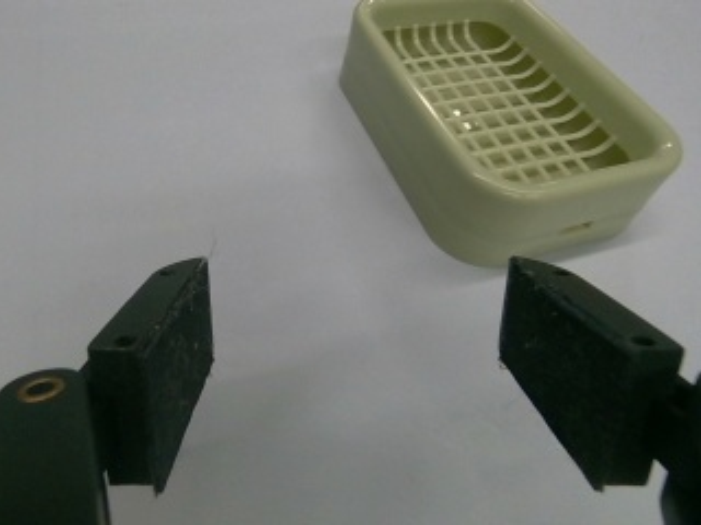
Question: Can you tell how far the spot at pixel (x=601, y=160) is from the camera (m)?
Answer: I'd say 0.187 meters.

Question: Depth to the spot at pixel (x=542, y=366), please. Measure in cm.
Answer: Around 9.0 centimeters.

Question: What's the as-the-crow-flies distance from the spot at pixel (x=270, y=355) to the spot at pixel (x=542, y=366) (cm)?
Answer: approx 7.5 centimeters

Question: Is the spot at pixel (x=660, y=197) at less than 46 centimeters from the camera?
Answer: yes

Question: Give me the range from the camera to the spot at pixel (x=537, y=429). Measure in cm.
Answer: That's 13.8 centimeters.

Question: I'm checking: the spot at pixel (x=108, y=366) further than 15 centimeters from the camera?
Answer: no

